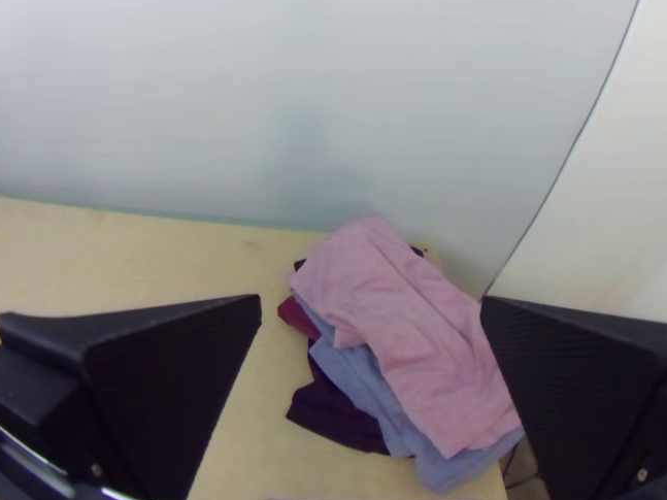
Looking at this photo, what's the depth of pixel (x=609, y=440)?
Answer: 1.7 inches
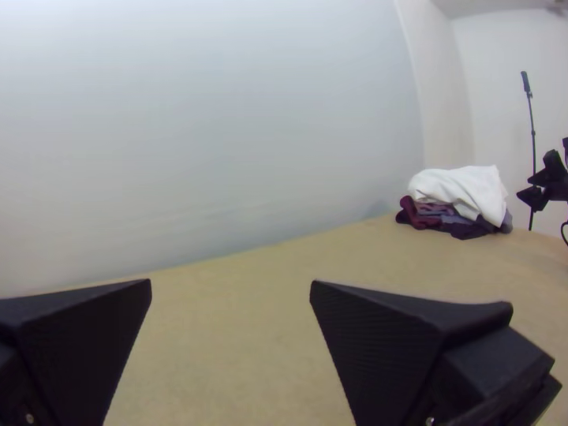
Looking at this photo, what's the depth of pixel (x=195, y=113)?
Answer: 21.5 inches
